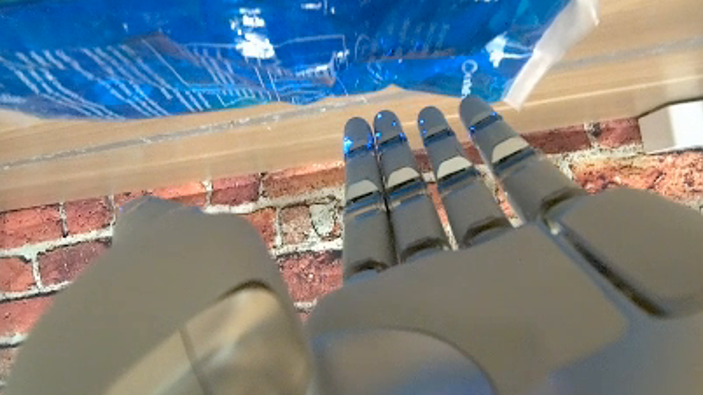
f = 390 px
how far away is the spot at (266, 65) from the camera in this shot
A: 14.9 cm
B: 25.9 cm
A
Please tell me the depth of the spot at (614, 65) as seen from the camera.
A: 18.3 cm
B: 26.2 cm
B
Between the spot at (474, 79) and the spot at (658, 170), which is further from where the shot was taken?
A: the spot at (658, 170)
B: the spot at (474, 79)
A
